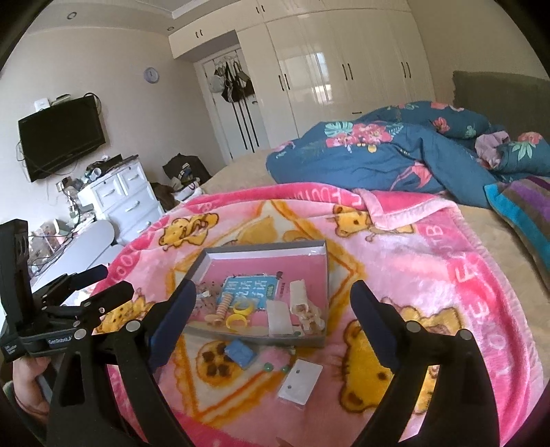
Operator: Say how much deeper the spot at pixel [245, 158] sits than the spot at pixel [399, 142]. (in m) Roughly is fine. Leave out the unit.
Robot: 1.1
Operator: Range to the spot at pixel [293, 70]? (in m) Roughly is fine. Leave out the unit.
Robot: 2.1
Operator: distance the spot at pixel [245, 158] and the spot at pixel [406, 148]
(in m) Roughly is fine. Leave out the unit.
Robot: 1.3
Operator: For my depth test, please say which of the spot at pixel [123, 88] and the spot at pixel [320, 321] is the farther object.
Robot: spot at pixel [123, 88]
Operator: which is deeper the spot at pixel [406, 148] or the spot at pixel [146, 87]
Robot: spot at pixel [146, 87]
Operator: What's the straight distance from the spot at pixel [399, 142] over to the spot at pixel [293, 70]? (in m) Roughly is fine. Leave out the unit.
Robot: 2.3
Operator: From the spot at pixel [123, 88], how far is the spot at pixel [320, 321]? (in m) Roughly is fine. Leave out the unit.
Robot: 2.5
